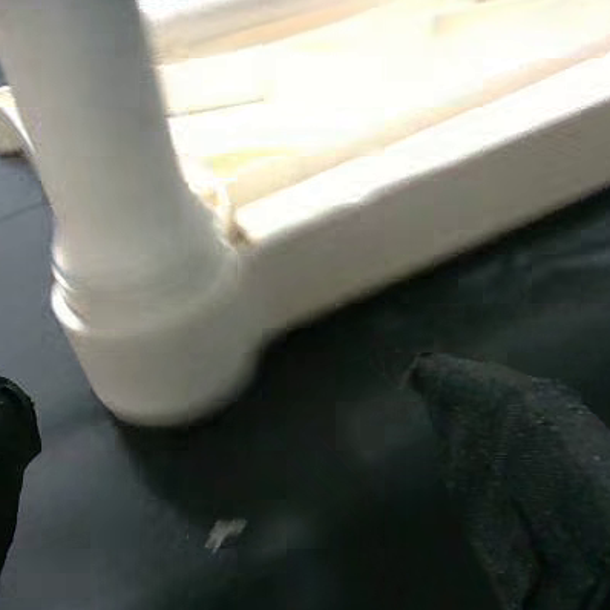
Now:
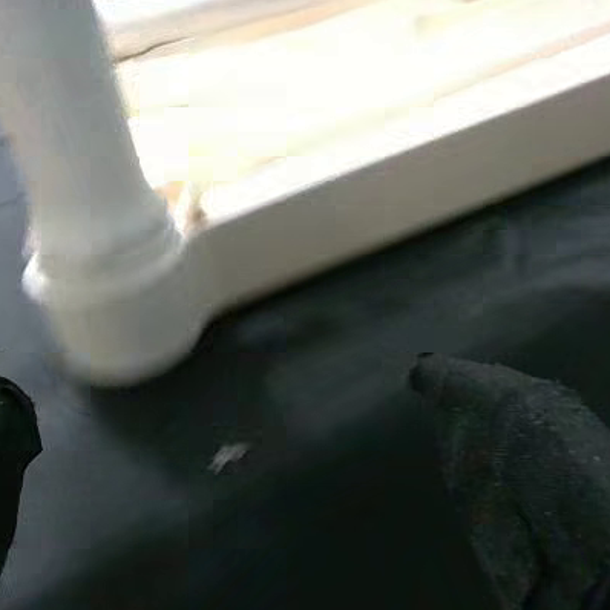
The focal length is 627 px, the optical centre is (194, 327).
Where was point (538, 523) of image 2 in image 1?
on the gripper
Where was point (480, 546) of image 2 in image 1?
on the gripper
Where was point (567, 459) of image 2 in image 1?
on the gripper
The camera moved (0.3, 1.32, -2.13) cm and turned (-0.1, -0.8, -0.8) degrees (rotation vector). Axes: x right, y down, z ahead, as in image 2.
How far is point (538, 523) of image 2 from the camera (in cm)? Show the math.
In image 1: it moves with the camera, so can't triangulate
Depth by eye ≈ 7.2 cm
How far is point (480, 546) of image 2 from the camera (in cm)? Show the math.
In image 1: it moves with the camera, so can't triangulate
Depth by eye ≈ 8.5 cm
